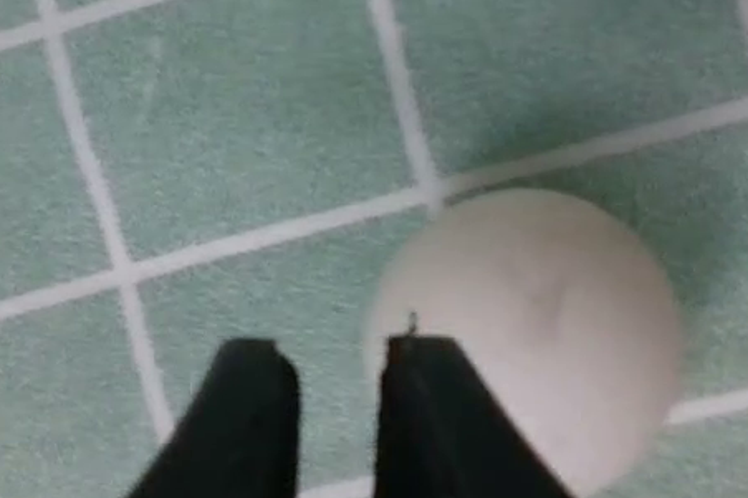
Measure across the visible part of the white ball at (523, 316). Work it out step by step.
Actual size ≈ 4.1 cm
Edges: (403, 251), (676, 400)
Apparent size = √((676 - 403)² + (400 - 251)²) = 311 px
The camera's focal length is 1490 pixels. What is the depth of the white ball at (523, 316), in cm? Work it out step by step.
Depth = focal length × actual size / apparent size = 1490 × 4.1 / 311 = 19.6 cm
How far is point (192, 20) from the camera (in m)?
0.218
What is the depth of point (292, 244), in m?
0.217
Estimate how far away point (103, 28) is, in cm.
22.1
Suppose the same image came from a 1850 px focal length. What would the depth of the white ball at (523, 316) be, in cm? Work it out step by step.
Depth = focal length × actual size / apparent size = 1850 × 4.1 / 311 = 24.4 cm
